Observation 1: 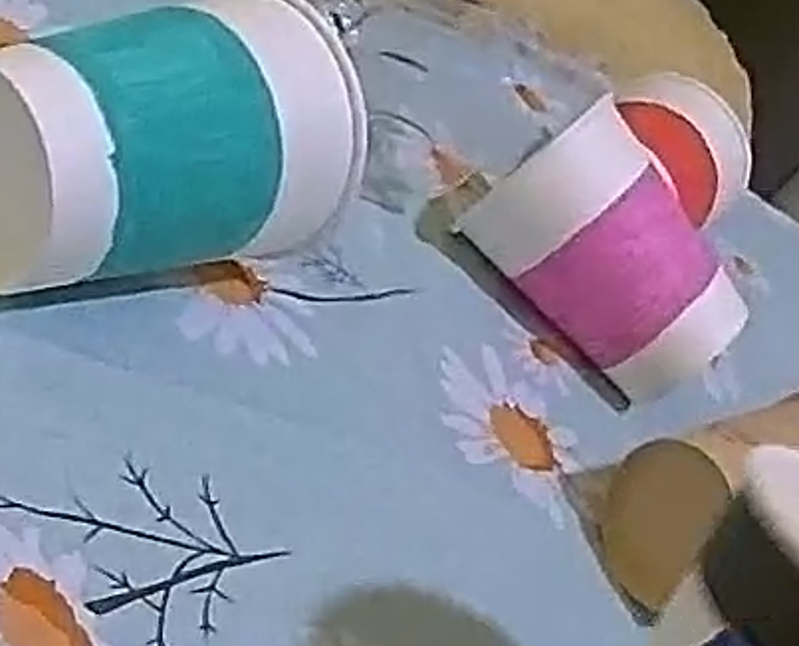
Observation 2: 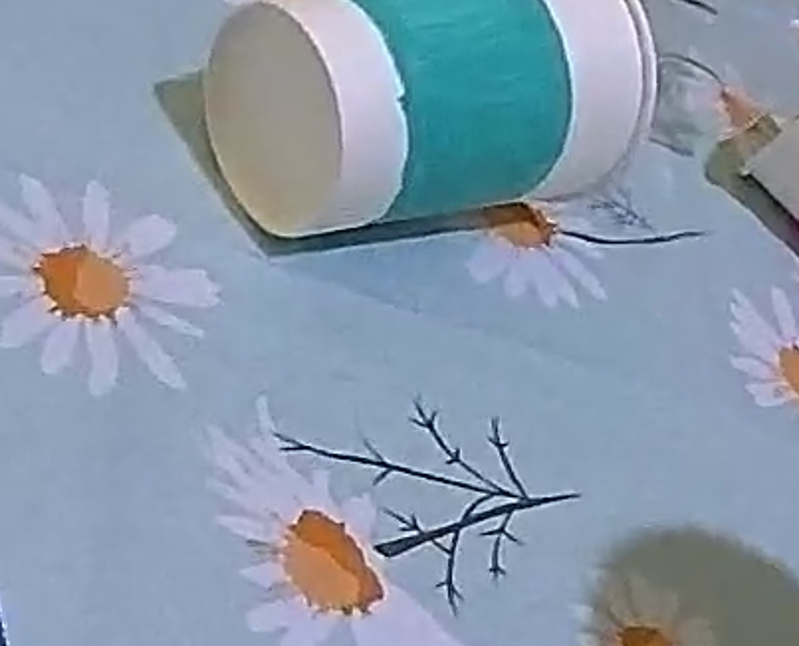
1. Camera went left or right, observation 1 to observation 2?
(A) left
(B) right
A
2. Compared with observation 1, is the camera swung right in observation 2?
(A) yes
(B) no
B
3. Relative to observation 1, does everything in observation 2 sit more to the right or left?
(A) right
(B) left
A
